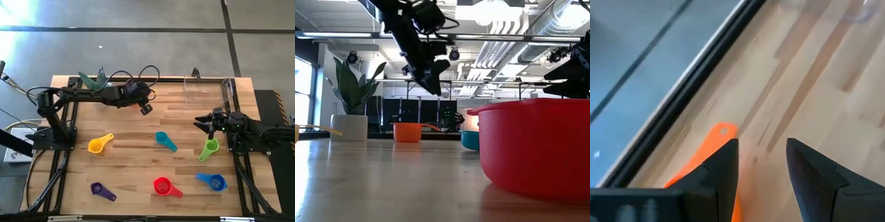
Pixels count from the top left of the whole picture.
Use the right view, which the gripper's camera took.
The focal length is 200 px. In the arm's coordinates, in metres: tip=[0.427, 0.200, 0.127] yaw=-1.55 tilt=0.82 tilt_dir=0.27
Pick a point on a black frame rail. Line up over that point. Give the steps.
Black frame rail: pixel (696, 80)
Spot straight below the gripper: (786, 178)
Error right in the image ≈ -0.118 m
Error up in the image ≈ 0.137 m
Image right, in the arm's axes = (cos(yaw), sin(yaw)) = (cos(-1.55), sin(-1.55)) = (0.021, -1.000)
Image up, in the arm's axes = (-sin(yaw), cos(yaw)) = (1.000, 0.021)
Move = error right × image right + error up × image up = -0.118 × (0.021, -1.000) + 0.137 × (1.000, 0.021) = (0.135, 0.121) m
Goal = tip + move = (0.427, 0.200) + (0.135, 0.121) = (0.562, 0.321) m
Length of the move = √(0.135² + 0.121²) = 0.181 m
Lined up before moving (within 0.02 m)? 0.181 ≥ 0.02, so no
